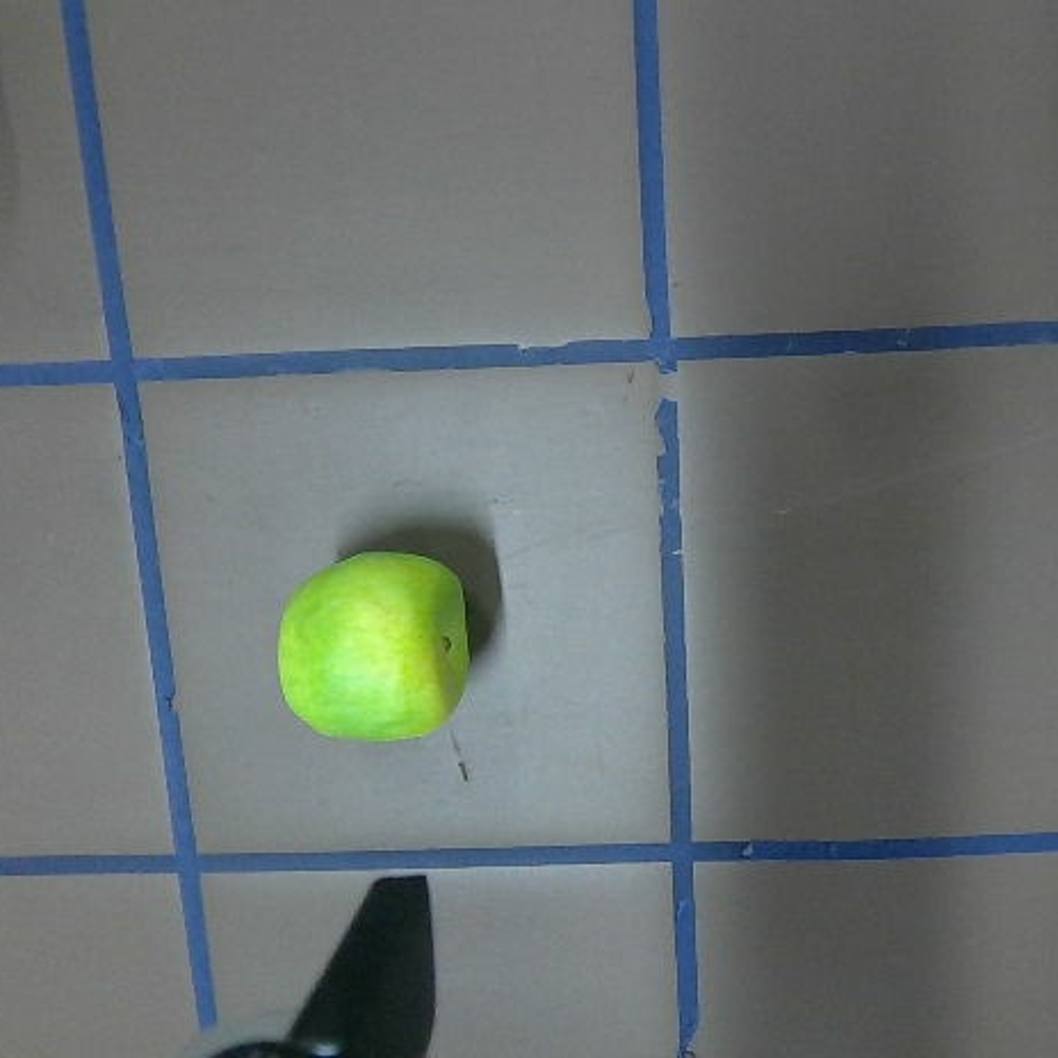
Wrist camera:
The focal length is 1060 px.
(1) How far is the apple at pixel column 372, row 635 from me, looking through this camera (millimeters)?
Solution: The depth is 412 millimeters.
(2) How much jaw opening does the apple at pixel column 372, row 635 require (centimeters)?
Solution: 7.5 centimeters wide.
